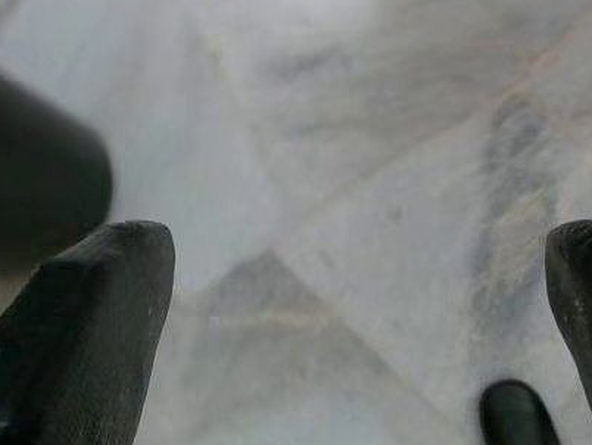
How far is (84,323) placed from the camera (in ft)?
0.217

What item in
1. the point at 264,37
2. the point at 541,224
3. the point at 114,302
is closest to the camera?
the point at 114,302

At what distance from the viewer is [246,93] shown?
0.765 m

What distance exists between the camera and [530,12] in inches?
27.32

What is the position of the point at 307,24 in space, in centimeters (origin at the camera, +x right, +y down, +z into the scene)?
(1.4, -25.8, 76.2)

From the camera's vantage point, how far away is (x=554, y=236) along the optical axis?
3.90 inches

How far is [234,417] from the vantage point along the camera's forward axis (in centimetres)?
71.3

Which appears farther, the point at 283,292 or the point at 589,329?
the point at 283,292

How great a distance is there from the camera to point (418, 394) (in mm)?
659

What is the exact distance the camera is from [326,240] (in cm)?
70.8

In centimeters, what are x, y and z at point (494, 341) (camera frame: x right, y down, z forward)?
(21.6, 12.9, 64.3)

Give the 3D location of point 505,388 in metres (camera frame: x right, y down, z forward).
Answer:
(0.222, 0.176, 0.627)

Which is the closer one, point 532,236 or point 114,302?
point 114,302

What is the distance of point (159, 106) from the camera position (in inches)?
31.42

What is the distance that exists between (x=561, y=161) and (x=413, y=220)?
17.9 centimetres

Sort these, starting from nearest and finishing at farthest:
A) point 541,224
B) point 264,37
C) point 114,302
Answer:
point 114,302 < point 541,224 < point 264,37

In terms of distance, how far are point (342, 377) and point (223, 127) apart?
1.129 feet

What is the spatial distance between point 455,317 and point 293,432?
0.228m

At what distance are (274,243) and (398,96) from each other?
9.19 inches

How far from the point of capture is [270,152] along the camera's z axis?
2.435 feet

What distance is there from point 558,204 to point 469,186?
9.9 cm

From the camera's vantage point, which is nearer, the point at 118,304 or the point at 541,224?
the point at 118,304

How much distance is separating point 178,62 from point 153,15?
3.36 inches
